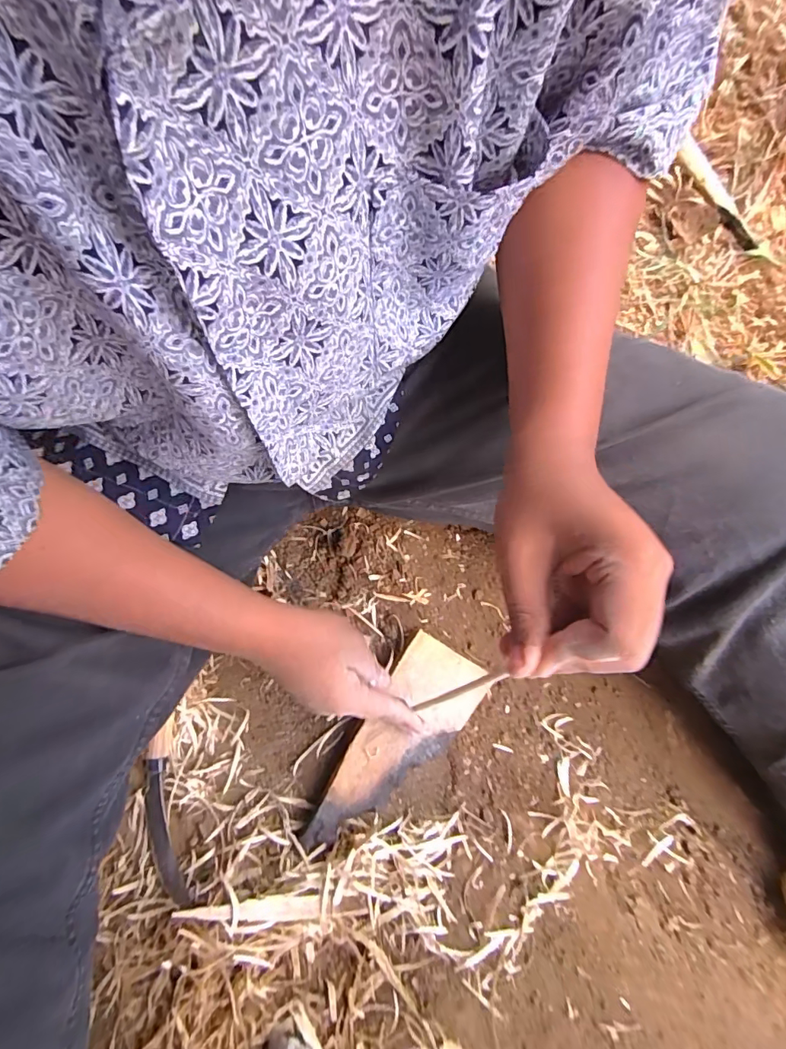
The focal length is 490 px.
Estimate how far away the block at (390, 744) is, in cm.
44.1
